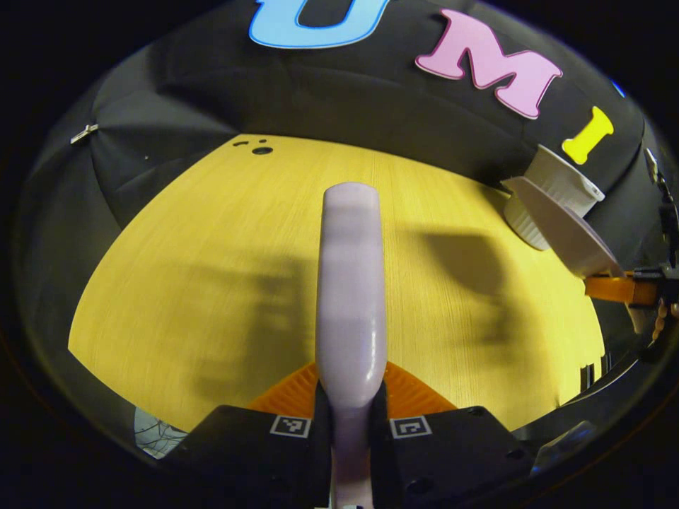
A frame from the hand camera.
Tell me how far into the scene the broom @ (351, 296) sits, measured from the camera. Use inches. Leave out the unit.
4.6
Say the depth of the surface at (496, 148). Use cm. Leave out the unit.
43.6
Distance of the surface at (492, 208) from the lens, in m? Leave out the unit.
0.470
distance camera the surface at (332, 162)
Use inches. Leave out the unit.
17.9
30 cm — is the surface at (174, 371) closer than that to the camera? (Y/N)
Y
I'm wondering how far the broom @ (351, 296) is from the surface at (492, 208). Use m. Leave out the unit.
0.544
